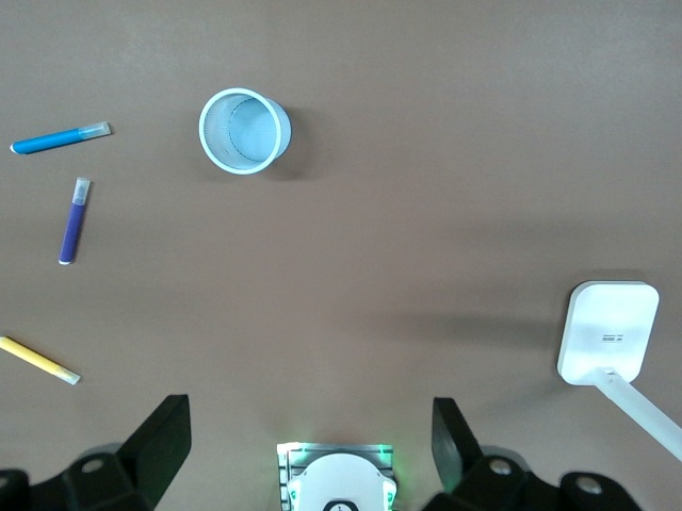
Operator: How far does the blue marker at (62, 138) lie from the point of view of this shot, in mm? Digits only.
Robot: 540
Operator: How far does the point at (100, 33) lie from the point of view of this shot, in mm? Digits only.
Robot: 507
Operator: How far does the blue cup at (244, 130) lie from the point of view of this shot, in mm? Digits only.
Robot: 536
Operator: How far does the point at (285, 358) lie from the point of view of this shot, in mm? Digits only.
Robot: 649
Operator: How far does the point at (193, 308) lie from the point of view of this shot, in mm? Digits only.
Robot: 625
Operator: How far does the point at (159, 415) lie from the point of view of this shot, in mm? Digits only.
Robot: 131
